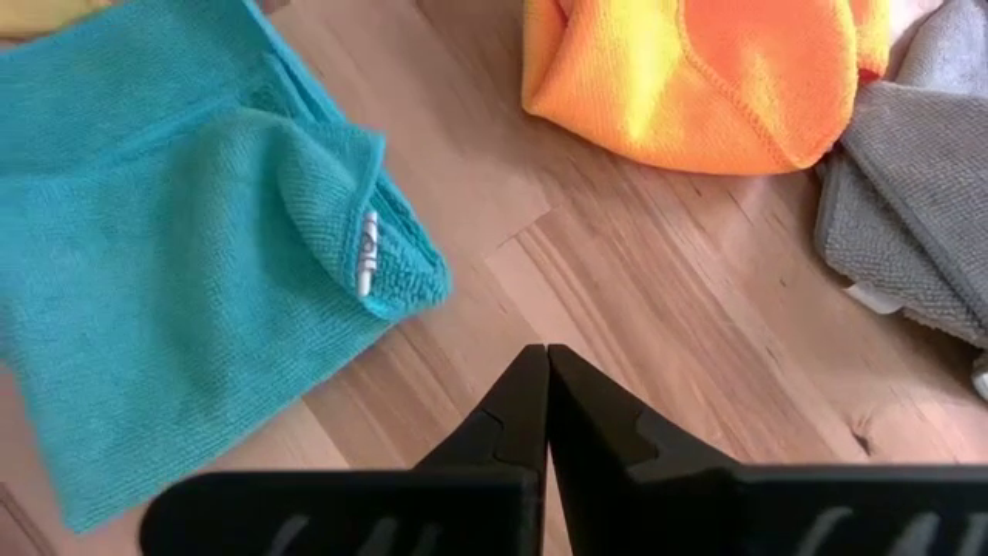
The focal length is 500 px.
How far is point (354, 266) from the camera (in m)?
0.171
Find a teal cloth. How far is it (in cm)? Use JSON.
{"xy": [193, 178], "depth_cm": 18.2}
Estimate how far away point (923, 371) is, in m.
0.232
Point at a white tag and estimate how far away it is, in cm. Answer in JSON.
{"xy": [880, 301], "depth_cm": 21.9}
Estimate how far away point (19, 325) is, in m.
0.170
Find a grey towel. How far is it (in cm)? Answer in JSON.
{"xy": [903, 206], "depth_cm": 20.2}
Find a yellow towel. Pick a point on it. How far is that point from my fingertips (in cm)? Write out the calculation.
Where the fingertips would meet: pixel (550, 365), depth ~ 10.9 cm
Yellow towel: pixel (704, 85), depth ~ 21.1 cm
Forward = object depth - fingertip depth = 21.1 - 10.9 = 10.2 cm
Right of the fingertips ~ 7.5 cm
Down from the fingertips ~ -10.1 cm
Distance = sqrt(forward**2 + right**2 + down**2) = sqrt(10.2**2 + 7.5**2 + (-10.1)**2) = 16.2 cm
